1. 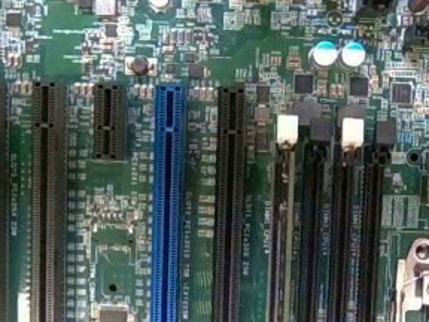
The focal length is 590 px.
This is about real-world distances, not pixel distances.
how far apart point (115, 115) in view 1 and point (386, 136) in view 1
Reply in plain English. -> About 8.8 cm.
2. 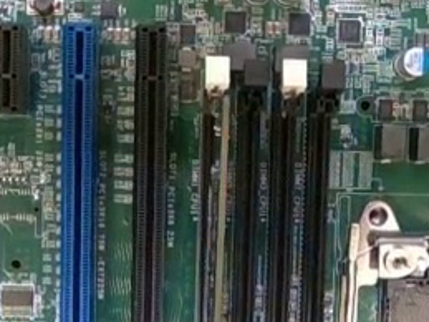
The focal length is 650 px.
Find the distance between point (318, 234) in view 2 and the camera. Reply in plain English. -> Looks like 19.3 cm.
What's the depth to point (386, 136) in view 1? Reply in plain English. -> 18.2 cm.
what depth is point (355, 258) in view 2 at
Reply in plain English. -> Roughly 19.0 cm from the viewpoint.
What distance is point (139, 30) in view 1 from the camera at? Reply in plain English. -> It's 20.4 cm away.
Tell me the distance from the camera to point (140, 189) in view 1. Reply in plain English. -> It's 20.4 cm away.
